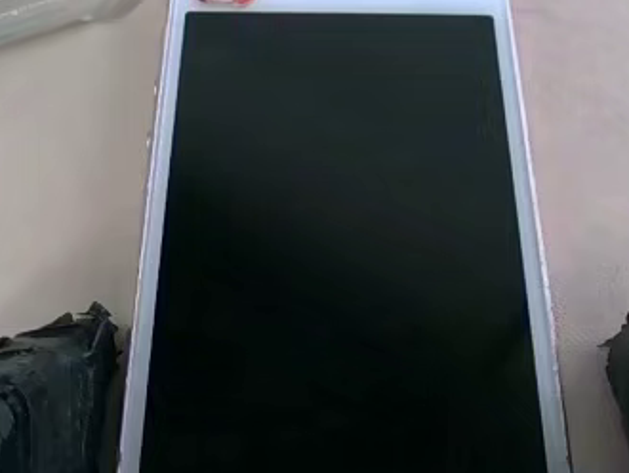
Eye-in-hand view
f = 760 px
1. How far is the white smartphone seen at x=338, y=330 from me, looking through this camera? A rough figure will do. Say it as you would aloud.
Ninety-one millimetres
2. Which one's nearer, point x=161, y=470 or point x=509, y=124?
Point x=161, y=470
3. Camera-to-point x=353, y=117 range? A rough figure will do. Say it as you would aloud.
One hundred eight millimetres
